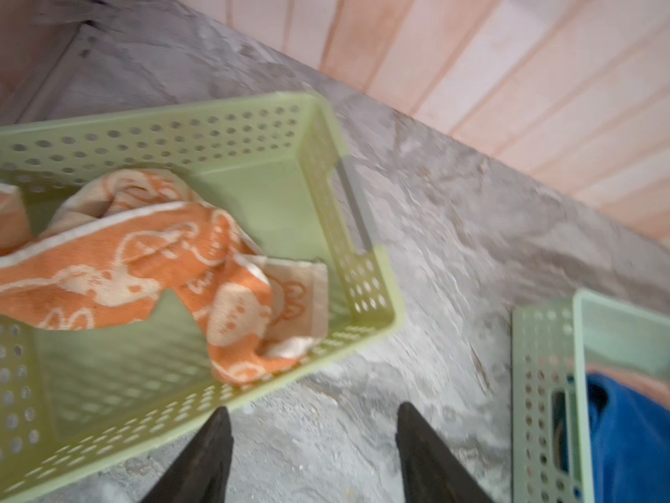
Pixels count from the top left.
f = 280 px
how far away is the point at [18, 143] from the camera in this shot 178 mm
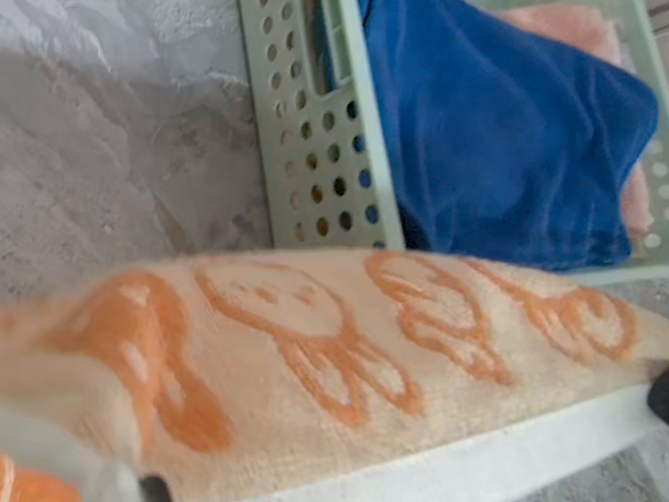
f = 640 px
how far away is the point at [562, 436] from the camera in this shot 226 mm
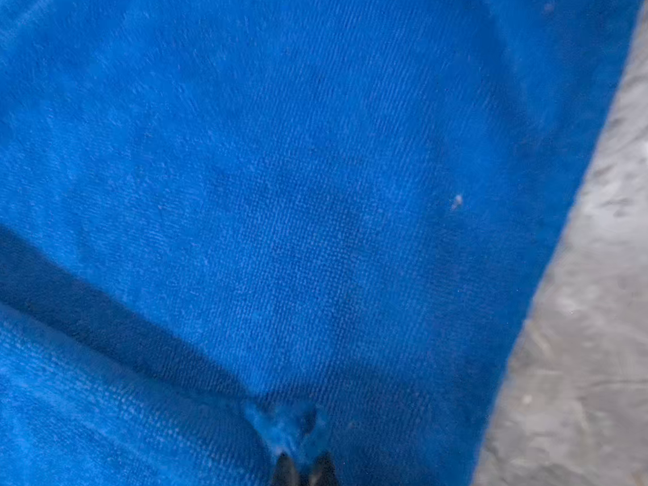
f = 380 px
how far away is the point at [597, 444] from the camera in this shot 96 mm
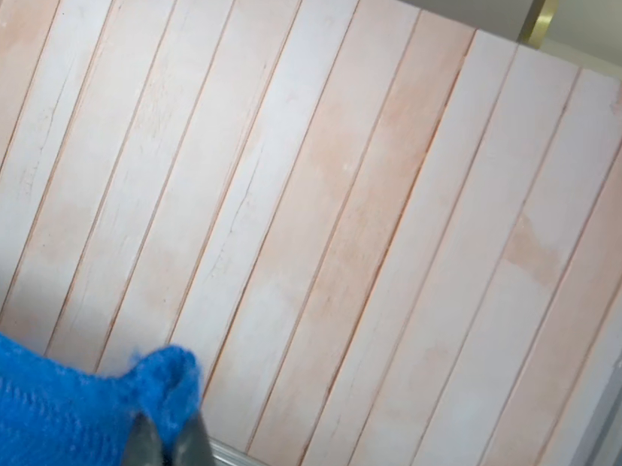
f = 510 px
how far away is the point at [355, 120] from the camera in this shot 639 mm
